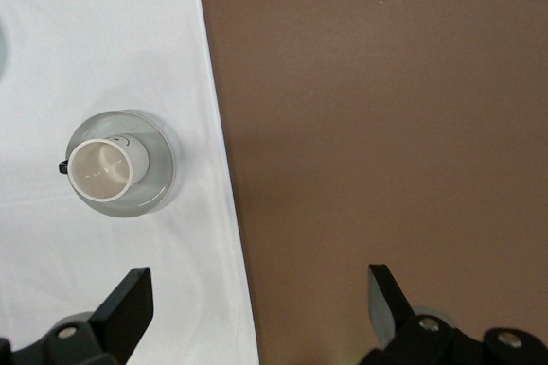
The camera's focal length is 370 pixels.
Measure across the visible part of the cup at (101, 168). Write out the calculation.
True span ≈ 11.8 cm
Edges: (77, 191), (135, 138)
Apparent span = √((135 - 77)² + (191 - 138)²) = 79 px
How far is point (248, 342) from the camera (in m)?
0.676
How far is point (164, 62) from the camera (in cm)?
59.5
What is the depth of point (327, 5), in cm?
57.8
